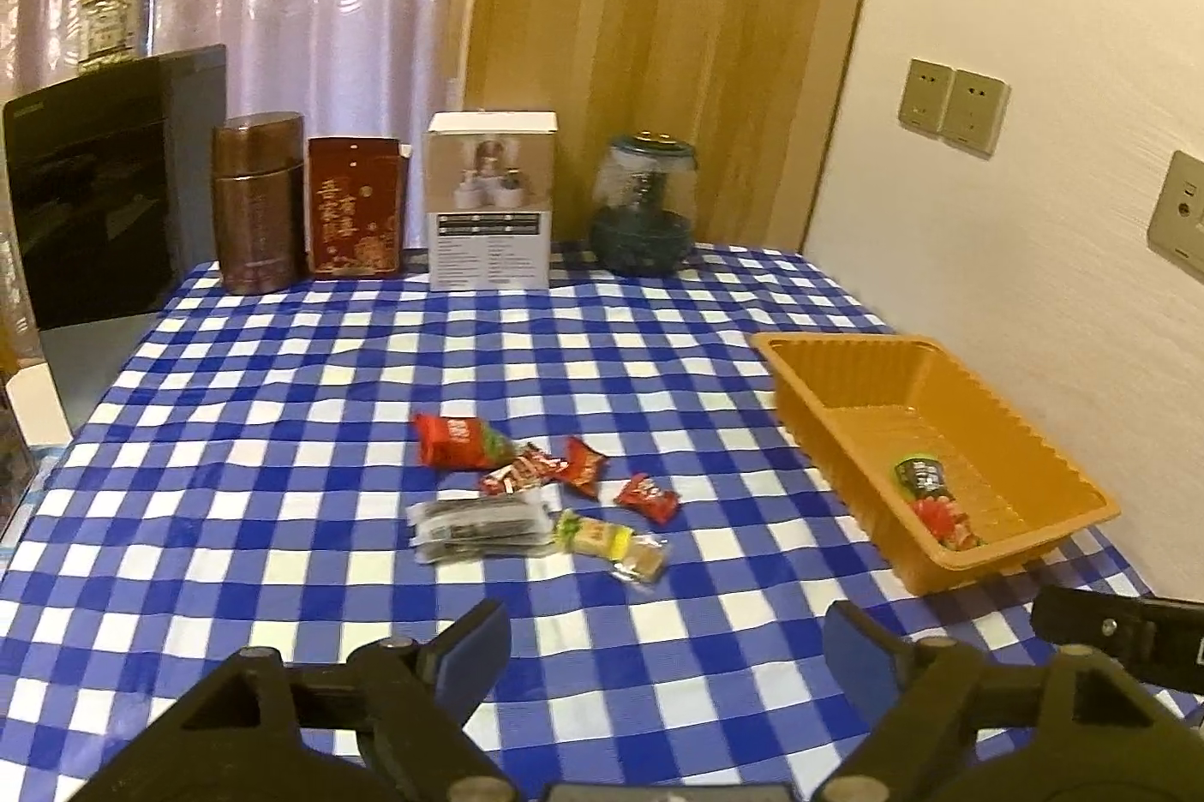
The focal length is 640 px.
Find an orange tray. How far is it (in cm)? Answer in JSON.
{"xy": [858, 359], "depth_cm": 56.5}
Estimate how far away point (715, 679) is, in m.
0.331
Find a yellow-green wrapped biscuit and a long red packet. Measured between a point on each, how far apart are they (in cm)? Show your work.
Yellow-green wrapped biscuit: at (605, 539), depth ≈ 39.2 cm
Long red packet: at (459, 440), depth ≈ 43.0 cm
Offset in the image plane ≈ 12.3 cm
Depth offset = 43.0 − 39.2 = 3.8 cm
Distance = √(offset in the image plane² + depth offset²) = √(12.3² + 3.8²) = 12.9 cm
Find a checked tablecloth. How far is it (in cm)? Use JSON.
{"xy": [258, 445], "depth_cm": 41.5}
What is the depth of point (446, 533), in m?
0.360
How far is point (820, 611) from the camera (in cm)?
38.1
